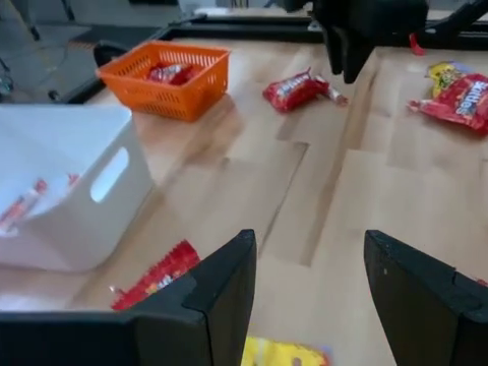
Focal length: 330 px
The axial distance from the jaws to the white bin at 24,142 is 25 cm.
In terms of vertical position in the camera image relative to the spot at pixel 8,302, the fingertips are further up.
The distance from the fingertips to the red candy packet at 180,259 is 18 cm.
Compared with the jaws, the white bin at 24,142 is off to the left.
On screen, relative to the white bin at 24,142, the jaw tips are lower.
